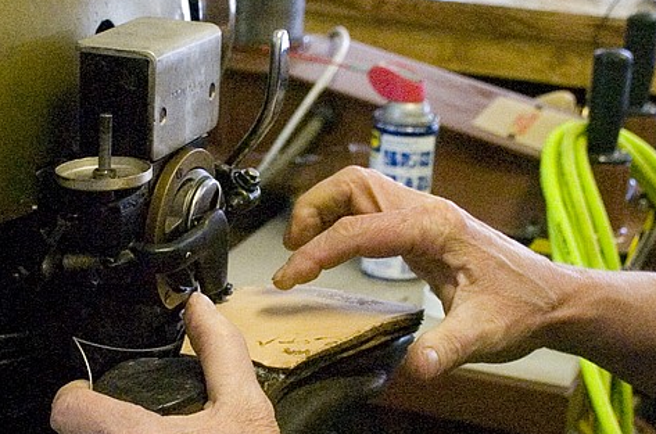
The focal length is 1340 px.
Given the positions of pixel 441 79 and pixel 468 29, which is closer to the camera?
pixel 441 79

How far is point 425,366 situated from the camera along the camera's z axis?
99 cm

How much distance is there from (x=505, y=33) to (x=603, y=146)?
107 cm

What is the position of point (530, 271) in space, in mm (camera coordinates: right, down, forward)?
(166, 45, 1143)

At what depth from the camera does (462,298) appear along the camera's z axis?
111 centimetres

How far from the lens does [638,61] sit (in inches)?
76.9

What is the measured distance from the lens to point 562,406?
1360mm

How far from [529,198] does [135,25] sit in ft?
3.23

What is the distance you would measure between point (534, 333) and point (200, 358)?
450 mm

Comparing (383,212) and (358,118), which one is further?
(358,118)

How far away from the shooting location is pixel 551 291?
114cm

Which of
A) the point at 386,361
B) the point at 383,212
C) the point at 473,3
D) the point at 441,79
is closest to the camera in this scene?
the point at 386,361

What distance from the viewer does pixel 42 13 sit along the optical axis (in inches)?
28.2

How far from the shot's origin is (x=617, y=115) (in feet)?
5.55

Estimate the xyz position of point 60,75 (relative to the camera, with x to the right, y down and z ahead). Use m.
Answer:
(-0.15, -0.08, 0.73)

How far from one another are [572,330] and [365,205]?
20cm

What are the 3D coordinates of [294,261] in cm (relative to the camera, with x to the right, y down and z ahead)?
(-3, 3, 103)

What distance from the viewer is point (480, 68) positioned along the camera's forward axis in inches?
109

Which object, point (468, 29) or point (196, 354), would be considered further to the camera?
point (468, 29)

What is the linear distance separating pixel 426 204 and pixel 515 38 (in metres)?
1.65

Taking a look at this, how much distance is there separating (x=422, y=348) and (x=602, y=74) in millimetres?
784

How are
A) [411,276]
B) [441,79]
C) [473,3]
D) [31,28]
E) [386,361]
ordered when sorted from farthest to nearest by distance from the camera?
[473,3]
[441,79]
[411,276]
[386,361]
[31,28]

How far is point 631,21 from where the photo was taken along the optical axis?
6.44 ft
